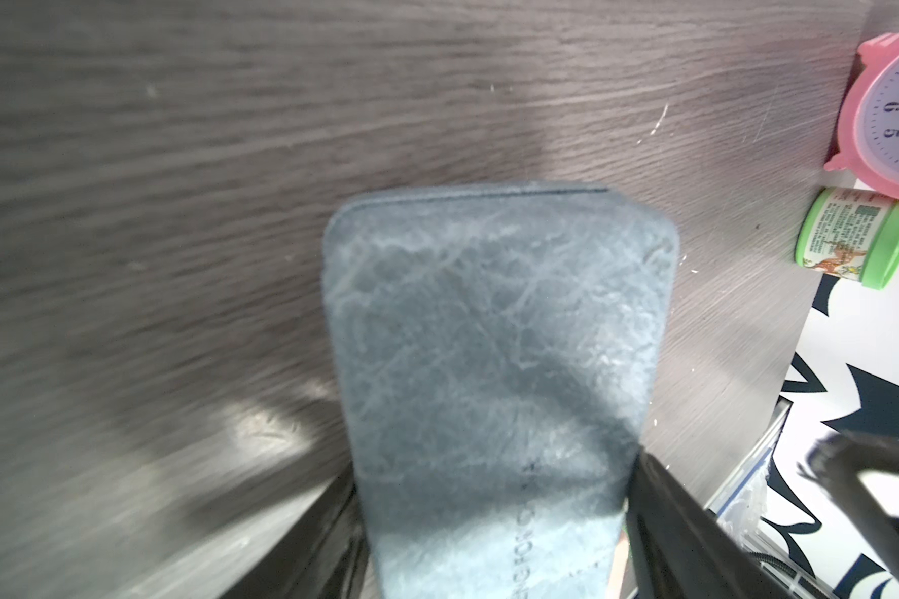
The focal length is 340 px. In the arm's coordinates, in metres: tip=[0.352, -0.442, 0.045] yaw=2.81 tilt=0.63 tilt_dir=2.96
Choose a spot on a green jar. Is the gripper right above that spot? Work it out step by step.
Green jar: at (859, 238)
Going straight down, the gripper lands at: (493, 478)
Offset right in the picture ~ 0.316 m
Offset up in the picture ~ 0.019 m
Picture right, in the arm's axes = (cos(yaw), sin(yaw)) = (cos(2.81), sin(2.81)) = (-0.946, 0.326)
Picture up, in the arm's axes = (-sin(yaw), cos(yaw)) = (-0.326, -0.946)
Move = offset right * picture right + offset up * picture up = 0.316 * (-0.946, 0.326) + 0.019 * (-0.326, -0.946) = (-0.305, 0.085) m
Goal = tip + move = (0.352, -0.442) + (-0.305, 0.085) = (0.047, -0.357) m
Length of the move = sqrt((-0.305)**2 + 0.085**2) = 0.317 m
Lined up (within 0.02 m)? 0.317 >= 0.02, so no
